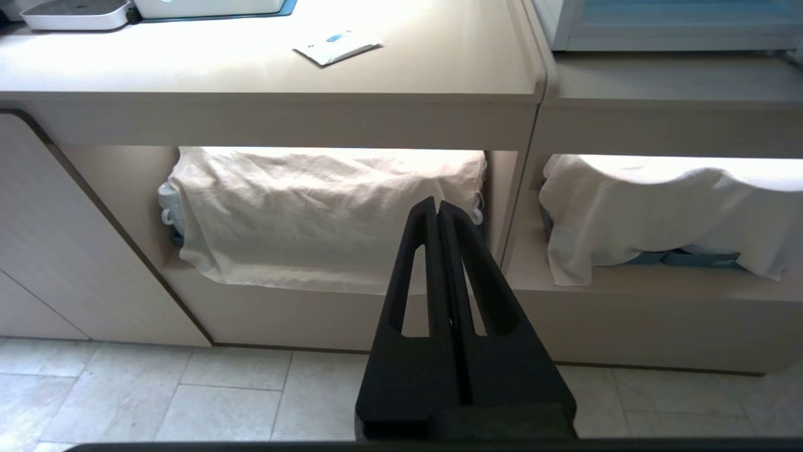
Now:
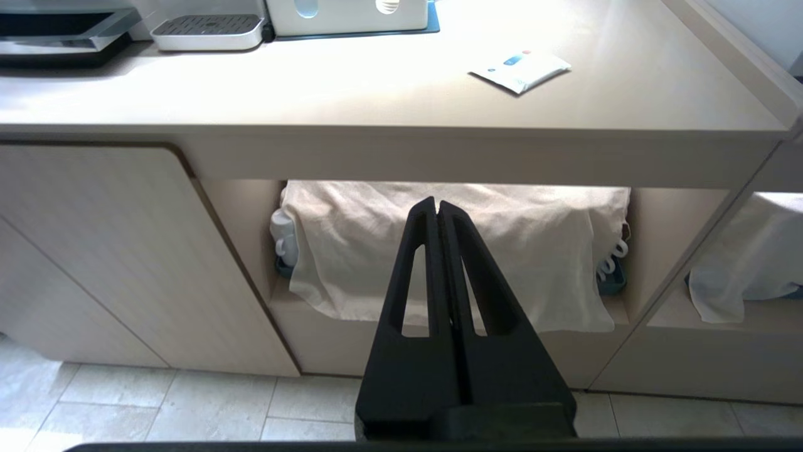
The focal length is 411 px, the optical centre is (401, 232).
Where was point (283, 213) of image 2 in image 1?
[169, 186]
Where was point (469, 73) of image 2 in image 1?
[293, 49]
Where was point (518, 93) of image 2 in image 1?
[322, 65]
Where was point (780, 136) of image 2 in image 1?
[531, 99]
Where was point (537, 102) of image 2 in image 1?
[338, 72]
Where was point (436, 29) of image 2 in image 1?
[288, 12]
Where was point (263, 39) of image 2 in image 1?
[129, 20]
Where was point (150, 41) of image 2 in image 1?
[23, 21]
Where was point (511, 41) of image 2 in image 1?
[347, 23]
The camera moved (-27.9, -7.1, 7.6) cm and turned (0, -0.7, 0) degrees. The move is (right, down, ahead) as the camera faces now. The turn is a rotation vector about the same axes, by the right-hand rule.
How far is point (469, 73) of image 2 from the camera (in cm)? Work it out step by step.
In image 1: (293, 49)
Lens distortion: small
Without the rotation = (293, 49) rotated by (0, 0.7, 0) degrees = (298, 50)
Parallax in x = 298 - 469 = -171 px
Pixels from centre = 298 - 401 = -103 px
Depth = (focal length · move right - pixels from centre · move ahead) / parallax = (411 · (-27.9) - (-103) · 7.6) / (-171) = (-11466.9 - (-782.8)) / (-171) = -10684.1 / (-171) = 62.5 cm
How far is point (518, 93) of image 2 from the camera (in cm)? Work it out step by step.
In image 1: (322, 65)
Lens distortion: small
Without the rotation = (322, 65) rotated by (0, 0.7, 0) degrees = (327, 65)
Parallax in x = 327 - 518 = -191 px
Pixels from centre = 327 - 401 = -74 px
Depth = (focal length · move right - pixels from centre · move ahead) / parallax = (411 · (-27.9) - (-74) · 7.6) / (-191) = (-11466.9 - (-562.4)) / (-191) = -10904.5 / (-191) = 57.1 cm
